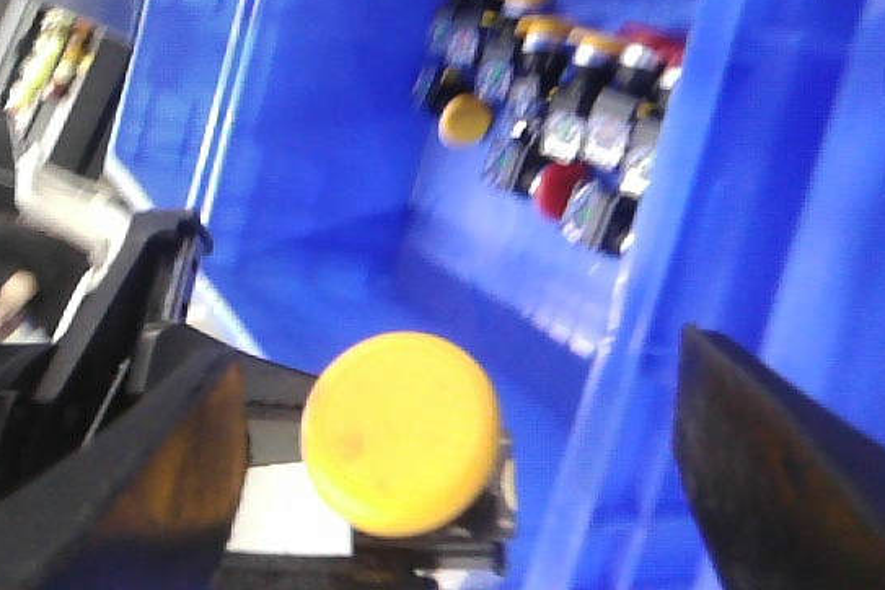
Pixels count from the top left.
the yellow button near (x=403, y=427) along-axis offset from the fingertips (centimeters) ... 1.7
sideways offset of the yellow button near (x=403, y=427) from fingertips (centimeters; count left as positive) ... 0.9
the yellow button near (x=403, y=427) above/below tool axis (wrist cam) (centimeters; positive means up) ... -1.8
